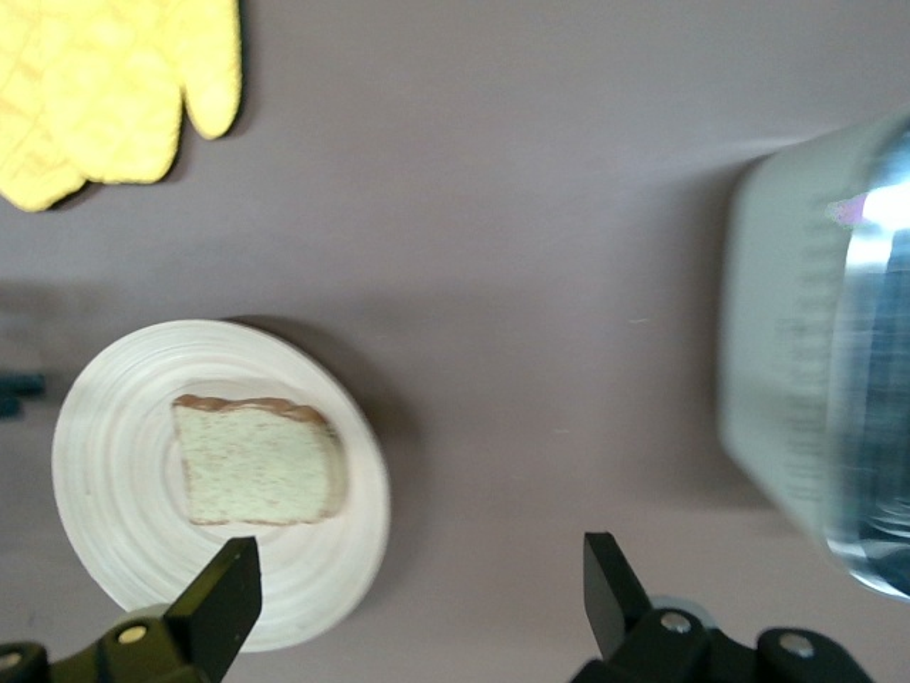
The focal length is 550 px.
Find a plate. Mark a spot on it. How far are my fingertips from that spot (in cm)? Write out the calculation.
Where the fingertips would meet: at (422, 544), depth ≈ 16.4 cm
Plate: at (118, 470), depth ≈ 49.4 cm
Forward = object depth - fingertip depth = 49.4 - 16.4 = 33.0 cm
Right of the fingertips ≈ -29.7 cm
Down from the fingertips ≈ 5.5 cm
Total distance = sqrt(forward^2 + right^2 + down^2) = sqrt(33.0^2 + (-29.7)^2 + 5.5^2) = 44.7 cm
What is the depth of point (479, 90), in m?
0.415
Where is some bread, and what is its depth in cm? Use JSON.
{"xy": [263, 458], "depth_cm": 46.5}
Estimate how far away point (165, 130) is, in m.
0.430
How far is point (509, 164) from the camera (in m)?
0.422
